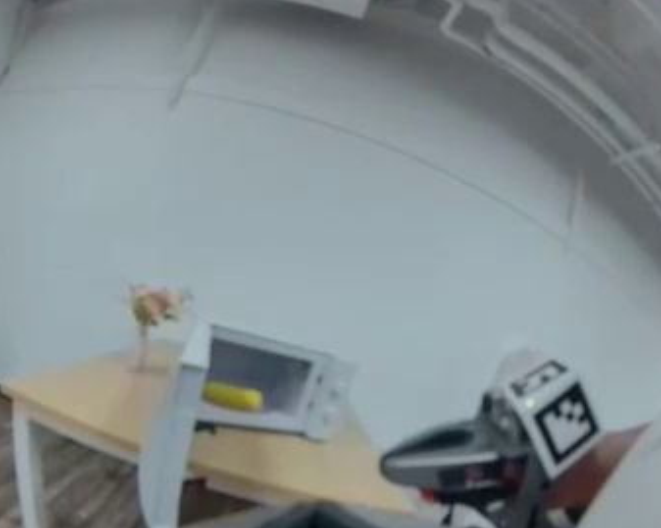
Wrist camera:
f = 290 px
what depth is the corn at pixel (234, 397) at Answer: Around 0.64 m.
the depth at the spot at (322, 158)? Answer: About 1.66 m.
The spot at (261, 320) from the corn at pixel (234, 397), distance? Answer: Straight line: 0.84 m.
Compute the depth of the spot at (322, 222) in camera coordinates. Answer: Roughly 1.60 m from the viewpoint.
